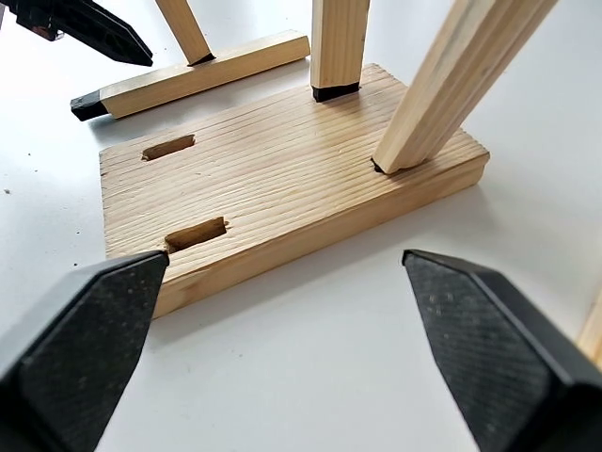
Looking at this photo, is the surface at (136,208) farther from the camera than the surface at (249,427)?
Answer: Yes.
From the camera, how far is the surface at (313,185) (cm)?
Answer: About 17.1cm.
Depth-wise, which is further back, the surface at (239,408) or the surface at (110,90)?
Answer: The surface at (110,90).
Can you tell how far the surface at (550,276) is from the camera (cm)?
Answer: About 15.1cm.
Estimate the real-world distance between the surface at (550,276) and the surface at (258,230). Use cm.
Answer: About 15.8cm.
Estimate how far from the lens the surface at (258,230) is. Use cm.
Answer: About 15.8cm.
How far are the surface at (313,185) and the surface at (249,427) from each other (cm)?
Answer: About 12.9cm.
